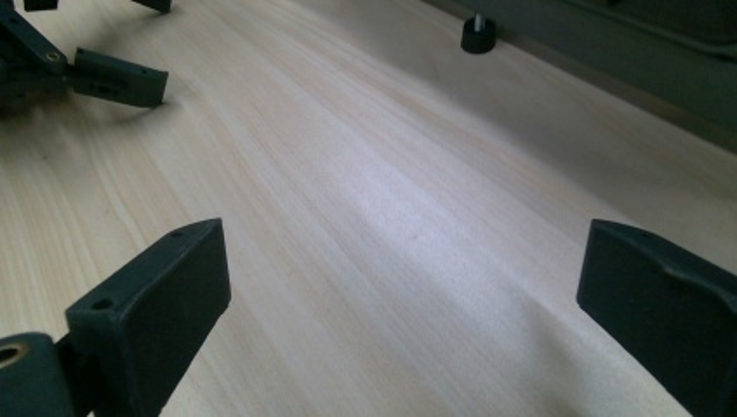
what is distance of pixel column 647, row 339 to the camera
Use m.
0.073 metres
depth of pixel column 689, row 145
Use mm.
140 millimetres
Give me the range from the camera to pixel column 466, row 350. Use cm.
11.9 centimetres
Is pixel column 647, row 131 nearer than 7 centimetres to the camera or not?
no
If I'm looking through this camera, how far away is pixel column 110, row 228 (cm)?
17.2 centimetres
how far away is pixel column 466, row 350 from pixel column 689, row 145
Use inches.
4.5 inches
